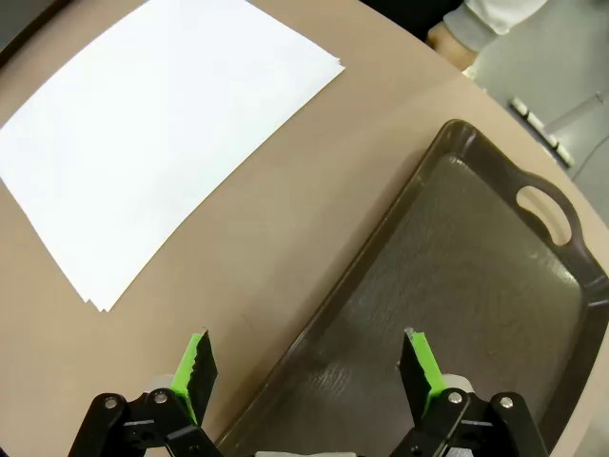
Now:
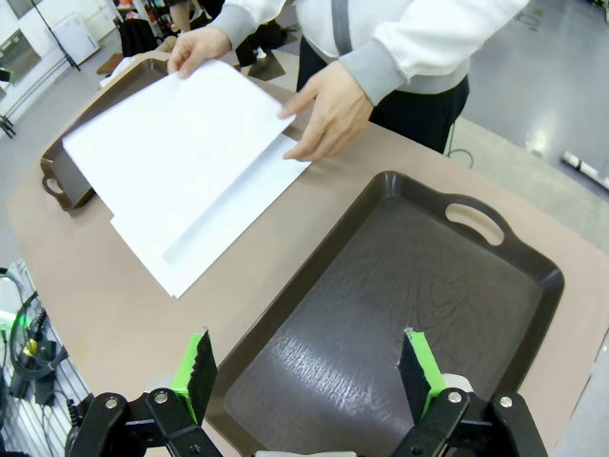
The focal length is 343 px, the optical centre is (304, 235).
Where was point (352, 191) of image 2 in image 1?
[397, 137]
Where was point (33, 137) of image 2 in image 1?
out of view
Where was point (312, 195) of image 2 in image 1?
[336, 133]
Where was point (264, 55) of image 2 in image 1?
out of view
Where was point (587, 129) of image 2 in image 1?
[539, 83]
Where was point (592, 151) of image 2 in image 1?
[541, 106]
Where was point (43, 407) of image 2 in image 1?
out of view
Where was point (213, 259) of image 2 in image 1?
[162, 239]
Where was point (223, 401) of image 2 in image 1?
out of view
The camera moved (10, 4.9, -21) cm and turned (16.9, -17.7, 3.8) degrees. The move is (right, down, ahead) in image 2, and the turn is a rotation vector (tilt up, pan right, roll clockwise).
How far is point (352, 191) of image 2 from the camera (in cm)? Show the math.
Same point in image 1: (397, 137)
Lens distortion: small
Corrected for the turn = (397, 137) rotated by (-16.9, 17.7, -3.8) degrees = (514, 225)
Disparity in x = 514 - 352 = 162 px
Pixels from centre = 514 - 304 = 210 px
Depth = (focal length * move right - pixels from centre * move ahead) / disparity = (343 * 10 - 210 * (-21)) / 162 = (3430 - (-4410)) / 162 = 7840 / 162 = 48.4 cm
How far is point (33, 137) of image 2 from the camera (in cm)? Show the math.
Same point in image 1: out of view, so can't triangulate
Depth by eye ~ 239.0 cm
